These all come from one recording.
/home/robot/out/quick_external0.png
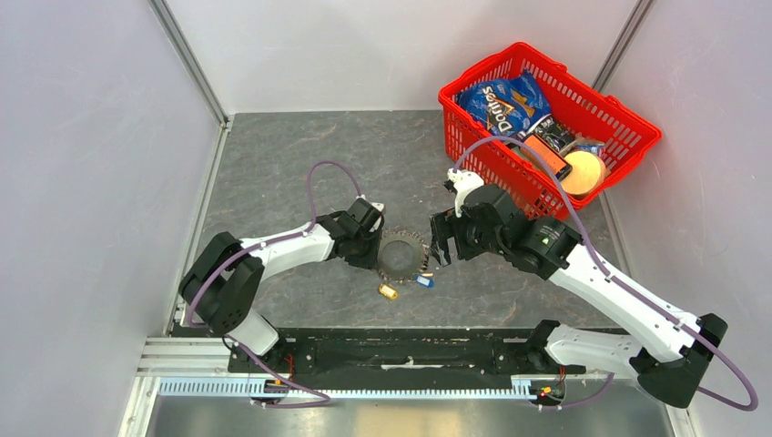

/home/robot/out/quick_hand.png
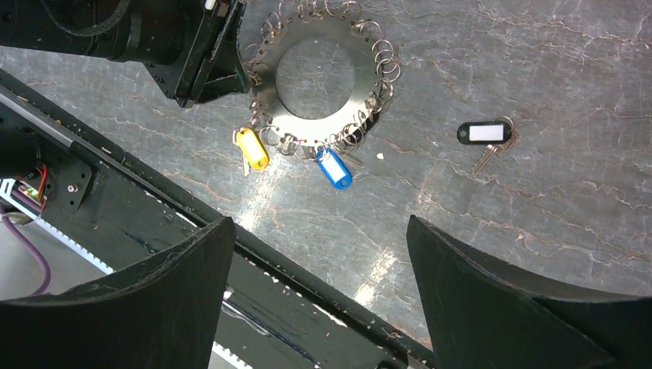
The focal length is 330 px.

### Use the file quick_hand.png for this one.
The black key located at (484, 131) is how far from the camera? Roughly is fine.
~12 inches.

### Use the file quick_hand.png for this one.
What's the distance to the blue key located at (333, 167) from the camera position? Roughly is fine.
~14 inches.

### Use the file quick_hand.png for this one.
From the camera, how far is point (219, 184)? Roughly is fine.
~15 inches.

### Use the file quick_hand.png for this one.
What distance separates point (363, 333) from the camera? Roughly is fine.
~14 inches.

